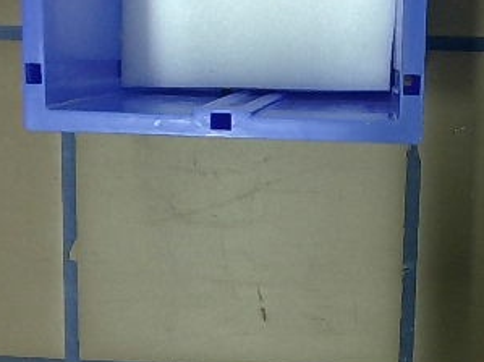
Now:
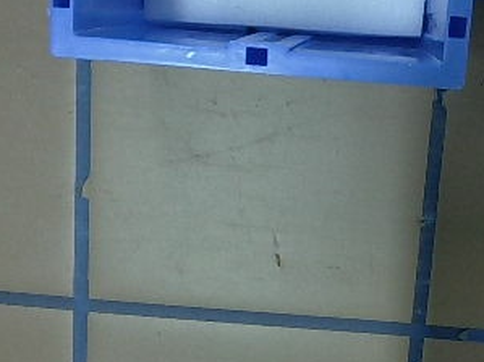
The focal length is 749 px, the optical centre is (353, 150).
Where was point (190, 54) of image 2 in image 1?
[157, 122]
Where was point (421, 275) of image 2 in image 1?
[405, 323]
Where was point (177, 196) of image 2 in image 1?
[162, 255]
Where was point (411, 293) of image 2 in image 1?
[396, 341]
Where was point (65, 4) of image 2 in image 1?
[37, 80]
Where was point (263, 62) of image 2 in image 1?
[227, 126]
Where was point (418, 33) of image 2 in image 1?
[386, 87]
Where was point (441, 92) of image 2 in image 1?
[412, 143]
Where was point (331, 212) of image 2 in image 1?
[312, 264]
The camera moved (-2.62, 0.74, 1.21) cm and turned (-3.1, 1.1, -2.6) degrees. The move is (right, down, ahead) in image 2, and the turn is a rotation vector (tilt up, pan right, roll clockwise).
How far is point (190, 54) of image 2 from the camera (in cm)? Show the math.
In image 1: (157, 122)
Lens distortion: small
Without the rotation = (157, 122) rotated by (3.1, -1.1, 2.6) degrees = (143, 72)
Parallax in x = 143 - 190 = -47 px
Pixels from centre = 143 - 353 = -210 px
Depth = (focal length * move right - pixels from centre * move ahead) / parallax = (749 * (-2.62) - (-210) * 1.21) / (-47) = (-1962.38 - (-254.1)) / (-47) = -1708.28 / (-47) = 36.3 cm
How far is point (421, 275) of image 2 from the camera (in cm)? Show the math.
In image 1: (405, 323)
Lens distortion: small
Without the rotation = (405, 323) rotated by (3.1, -1.1, 2.6) degrees = (383, 282)
Parallax in x = 383 - 421 = -38 px
Pixels from centre = 383 - 353 = 30 px
Depth = (focal length * move right - pixels from centre * move ahead) / parallax = (749 * (-2.62) - 30 * 1.21) / (-38) = (-1962.38 - 36.3) / (-38) = -1998.68 / (-38) = 52.6 cm
